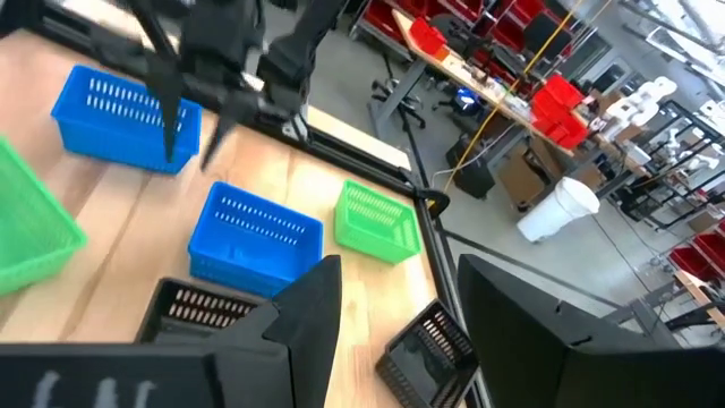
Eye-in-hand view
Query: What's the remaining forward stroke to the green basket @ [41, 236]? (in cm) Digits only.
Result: 21.6
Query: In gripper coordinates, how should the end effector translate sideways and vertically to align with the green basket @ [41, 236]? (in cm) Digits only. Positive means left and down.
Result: (31.3, 9.3)
